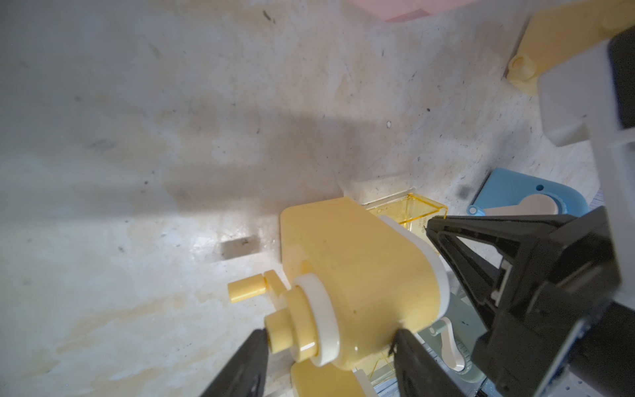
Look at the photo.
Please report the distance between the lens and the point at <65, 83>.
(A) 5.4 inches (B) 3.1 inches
B
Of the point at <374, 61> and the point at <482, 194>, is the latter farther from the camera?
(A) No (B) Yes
B
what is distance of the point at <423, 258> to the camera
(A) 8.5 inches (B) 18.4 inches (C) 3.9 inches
C
